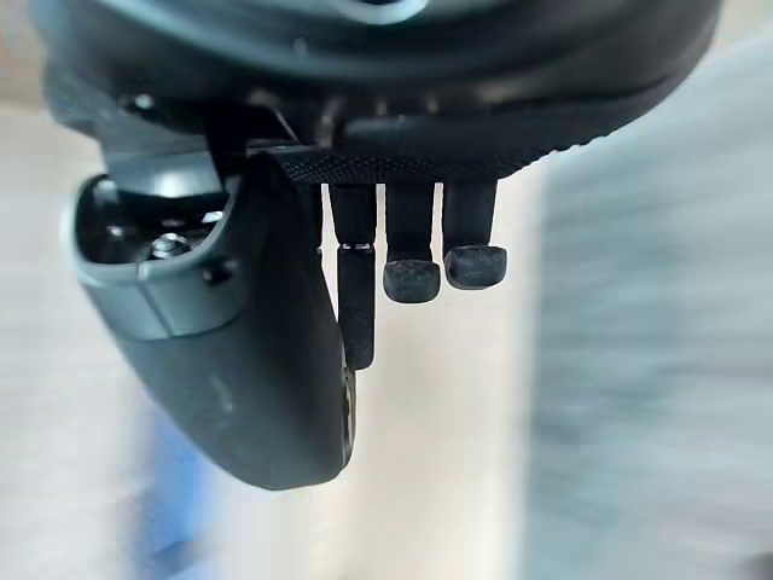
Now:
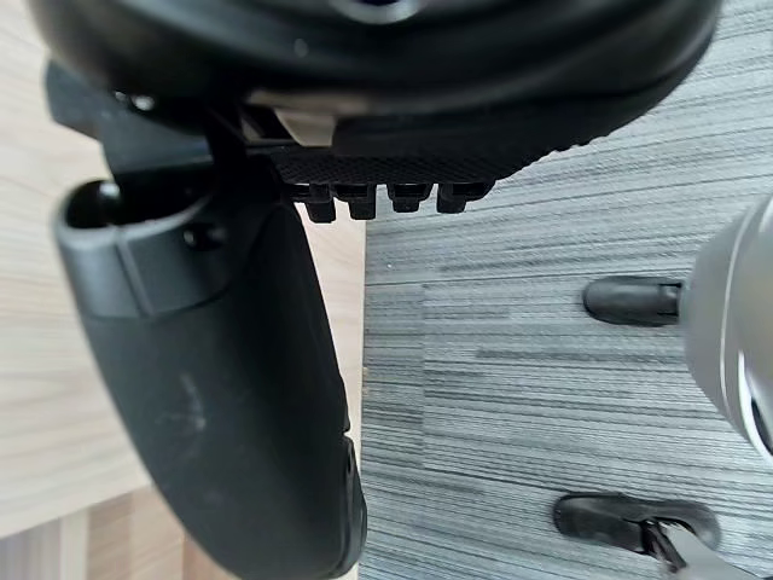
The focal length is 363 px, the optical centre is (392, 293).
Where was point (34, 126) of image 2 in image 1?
hidden
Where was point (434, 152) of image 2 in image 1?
on the gripper
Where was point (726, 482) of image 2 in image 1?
out of view
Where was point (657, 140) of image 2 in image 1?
out of view
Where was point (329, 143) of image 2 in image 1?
on the gripper
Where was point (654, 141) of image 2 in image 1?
out of view
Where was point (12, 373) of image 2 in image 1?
hidden
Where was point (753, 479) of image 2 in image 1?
out of view
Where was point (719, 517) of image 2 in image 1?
out of view
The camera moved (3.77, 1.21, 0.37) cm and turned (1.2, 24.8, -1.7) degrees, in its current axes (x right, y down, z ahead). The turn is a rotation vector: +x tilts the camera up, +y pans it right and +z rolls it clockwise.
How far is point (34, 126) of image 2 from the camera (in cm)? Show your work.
Match in image 1: hidden, so can't triangulate
Depth by eye: about 24.0 cm
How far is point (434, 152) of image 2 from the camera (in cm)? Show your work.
Match in image 1: it moves with the camera, so can't triangulate
Depth by eye: about 6.6 cm
